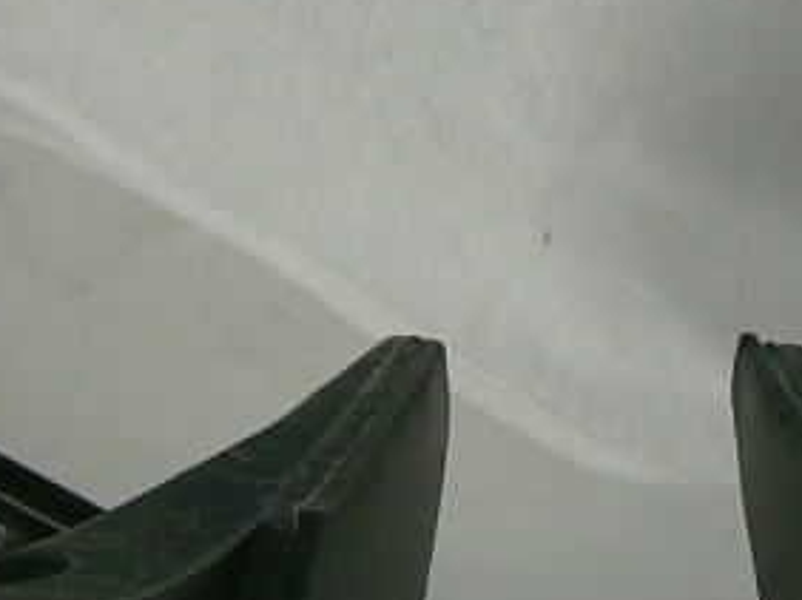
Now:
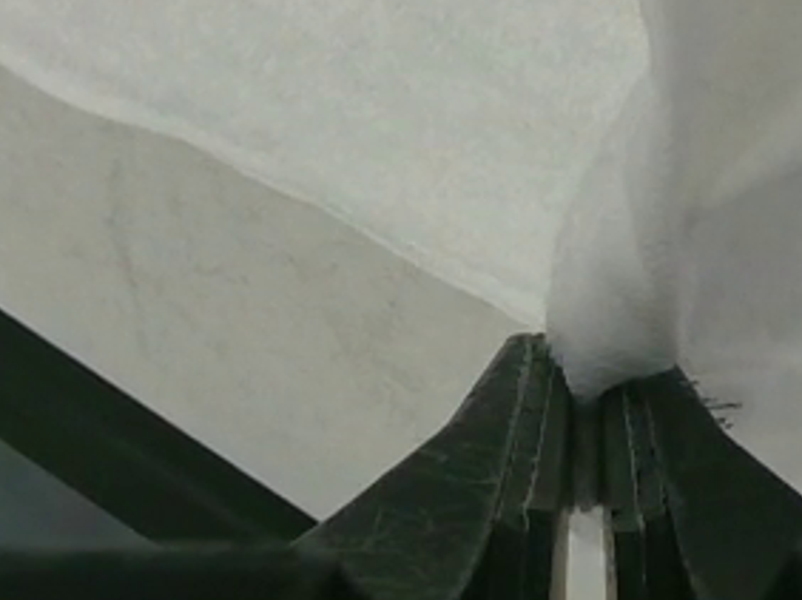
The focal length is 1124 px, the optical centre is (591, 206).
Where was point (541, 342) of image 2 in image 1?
on the gripper
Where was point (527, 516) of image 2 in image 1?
on the gripper
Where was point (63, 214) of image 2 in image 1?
out of view
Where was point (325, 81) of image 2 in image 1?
out of view
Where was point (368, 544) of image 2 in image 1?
on the gripper
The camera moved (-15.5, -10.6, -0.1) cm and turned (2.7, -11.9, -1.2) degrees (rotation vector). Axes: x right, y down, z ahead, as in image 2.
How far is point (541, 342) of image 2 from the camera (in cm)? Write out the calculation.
In image 1: it moves with the camera, so can't triangulate
Estimated depth ≈ 13.7 cm
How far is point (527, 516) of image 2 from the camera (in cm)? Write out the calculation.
In image 1: it moves with the camera, so can't triangulate
Estimated depth ≈ 8.5 cm
